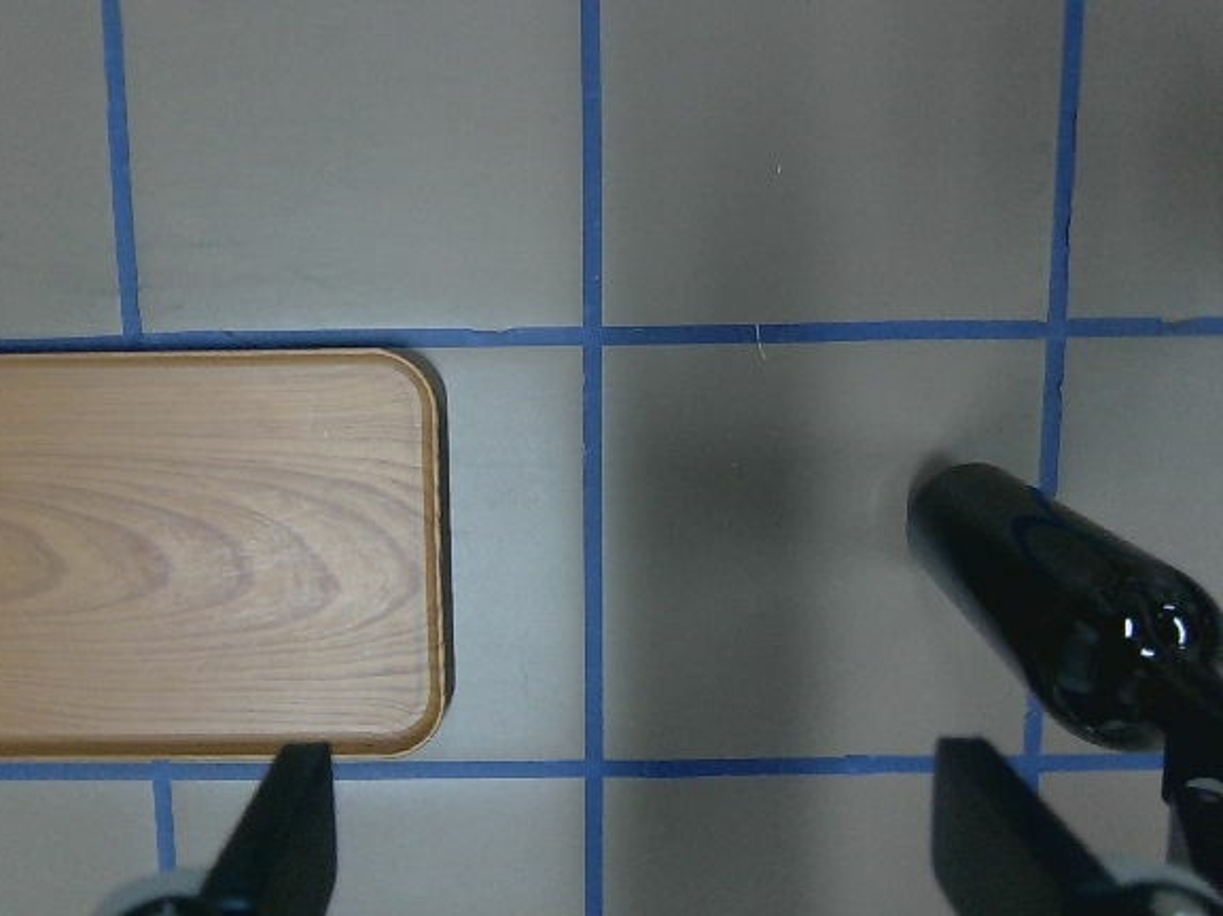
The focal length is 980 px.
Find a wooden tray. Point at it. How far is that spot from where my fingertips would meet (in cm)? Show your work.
Where the fingertips would meet: at (626, 762), depth ~ 16.0 cm
Wooden tray: at (143, 554), depth ~ 53.3 cm
Forward = object depth - fingertip depth = 53.3 - 16.0 = 37.3 cm
Right of the fingertips ~ -23.5 cm
Down from the fingertips ~ 2.3 cm
Straight-line distance = sqrt(forward**2 + right**2 + down**2) = sqrt(37.3**2 + (-23.5)**2 + 2.3**2) = 44.1 cm
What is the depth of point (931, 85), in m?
0.501
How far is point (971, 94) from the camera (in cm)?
50.1
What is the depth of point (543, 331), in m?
0.519
